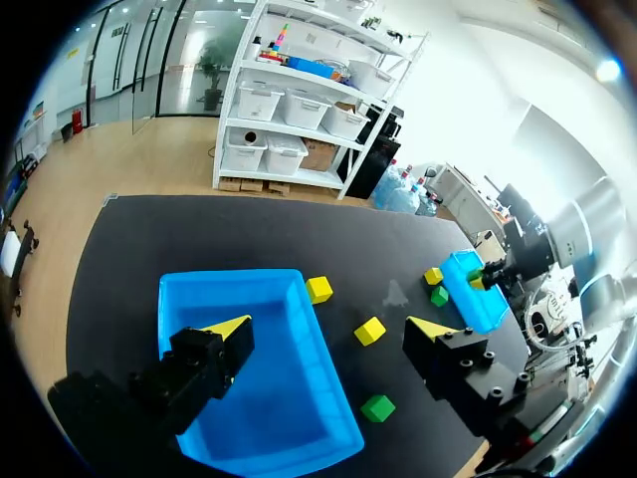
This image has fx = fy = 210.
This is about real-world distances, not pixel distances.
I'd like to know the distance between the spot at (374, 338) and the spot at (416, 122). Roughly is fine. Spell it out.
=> Two hundred seventy-six centimetres
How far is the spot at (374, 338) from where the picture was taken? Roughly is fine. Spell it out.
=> Twenty-eight centimetres
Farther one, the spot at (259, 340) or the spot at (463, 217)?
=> The spot at (463, 217)
